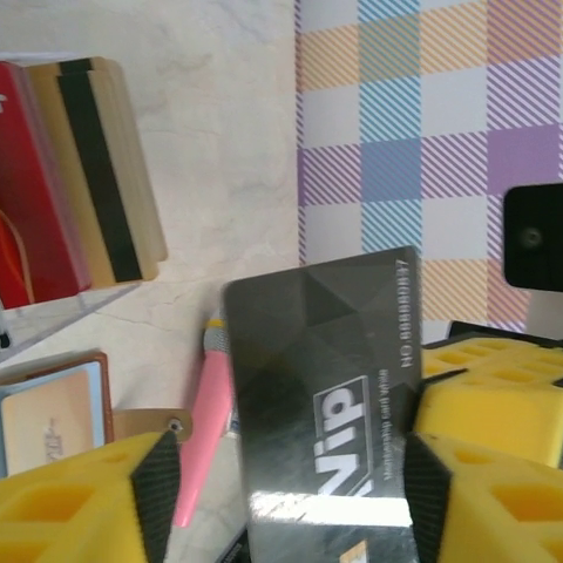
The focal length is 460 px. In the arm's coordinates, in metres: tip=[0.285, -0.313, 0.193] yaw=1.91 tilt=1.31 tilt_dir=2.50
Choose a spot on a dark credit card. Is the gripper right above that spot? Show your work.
Dark credit card: pixel (330, 387)
Spot straight below the gripper: (272, 455)
Error right in the picture ≈ 0.010 m
Error up in the picture ≈ 0.013 m
Picture right, in the arm's axes = (cos(yaw), sin(yaw)) = (cos(1.91), sin(1.91)) = (-0.333, 0.943)
Picture up, in the arm's axes = (-sin(yaw), cos(yaw)) = (-0.943, -0.333)
Move = error right · picture right + error up · picture up = 0.010 · (-0.333, 0.943) + 0.013 · (-0.943, -0.333) = (-0.016, 0.005) m
Goal = tip + move = (0.285, -0.313) + (-0.016, 0.005) = (0.269, -0.308) m
Length of the move = √((-0.016)² + 0.005²) = 0.017 m
Lined up (within 0.02 m)? 0.017 < 0.02, so yes
